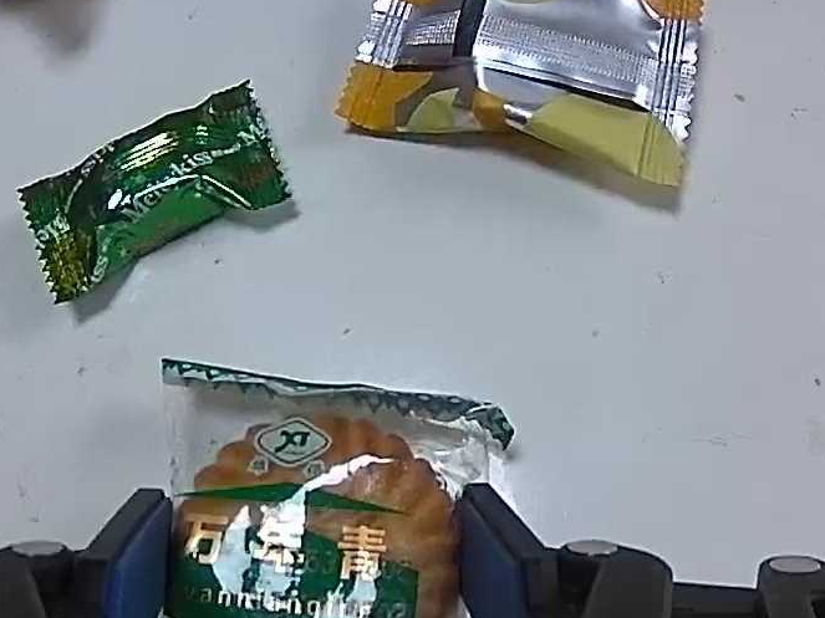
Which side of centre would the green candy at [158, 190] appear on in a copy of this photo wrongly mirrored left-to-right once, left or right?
right
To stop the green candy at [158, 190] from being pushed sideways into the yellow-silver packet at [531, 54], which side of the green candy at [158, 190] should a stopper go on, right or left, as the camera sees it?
right
